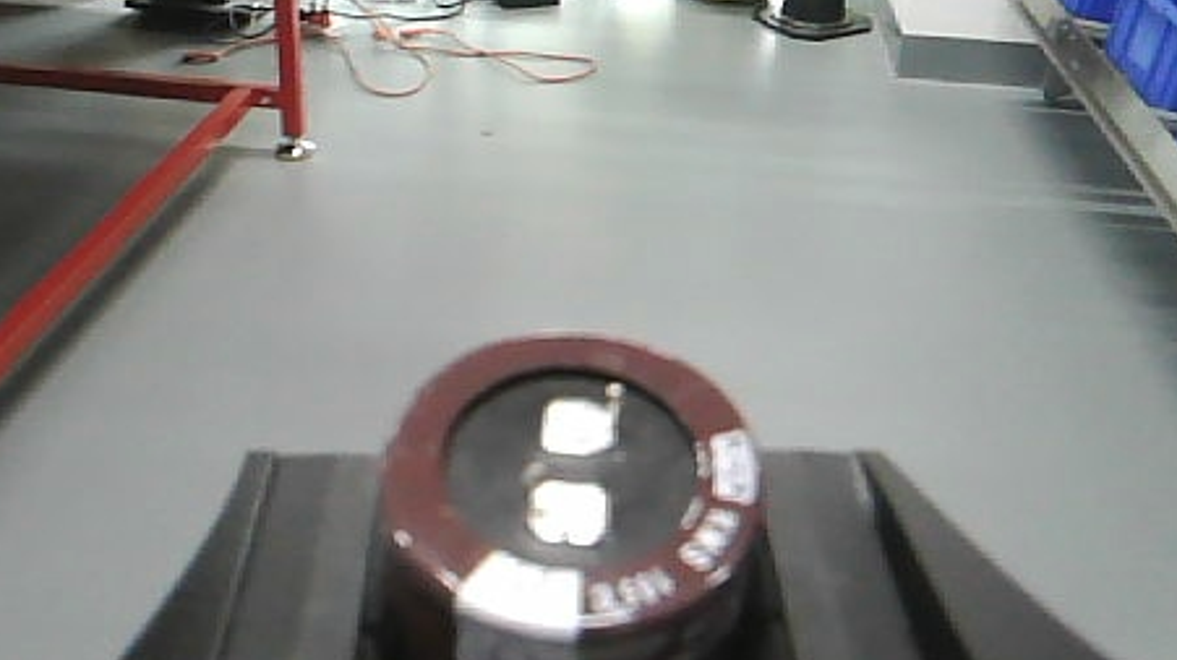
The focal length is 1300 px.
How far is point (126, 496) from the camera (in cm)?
171.3
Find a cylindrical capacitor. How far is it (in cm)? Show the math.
Pixel: (572, 483)
Endpoints: (390, 600), (742, 600)
Span in the image = 742 - 390 = 352 px
Real span ~ 2.5 cm
Depth = focal length * real span / span in the image = 1300 * 2.5 / 352 = 9.2 cm
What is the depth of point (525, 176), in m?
2.585
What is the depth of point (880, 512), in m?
0.103
